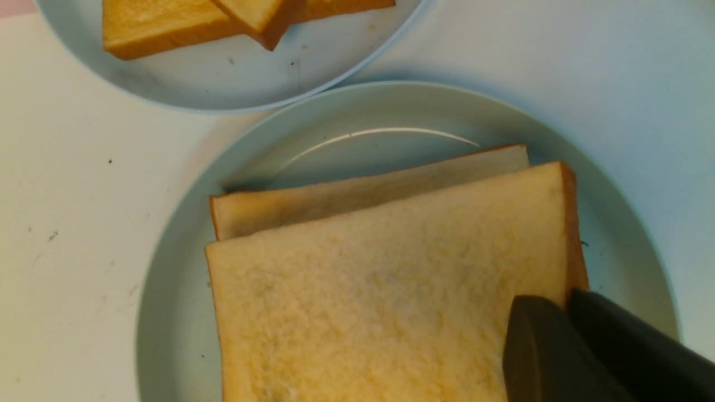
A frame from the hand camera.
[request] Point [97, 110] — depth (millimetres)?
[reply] Approx. 226 millimetres
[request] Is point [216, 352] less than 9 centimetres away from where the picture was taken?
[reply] No
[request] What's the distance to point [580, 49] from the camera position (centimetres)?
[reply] Approx. 19.6 centimetres
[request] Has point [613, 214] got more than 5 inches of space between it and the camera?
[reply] Yes
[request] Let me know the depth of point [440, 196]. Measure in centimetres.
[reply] Approx. 14.3 centimetres
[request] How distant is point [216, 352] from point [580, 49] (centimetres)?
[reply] Approx. 18.5 centimetres
